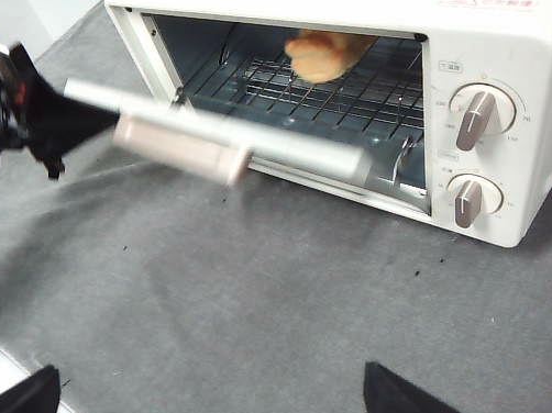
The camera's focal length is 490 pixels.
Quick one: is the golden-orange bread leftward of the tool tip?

No

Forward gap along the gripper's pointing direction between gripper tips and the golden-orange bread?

Around 30.8cm

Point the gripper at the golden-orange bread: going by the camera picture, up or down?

Up

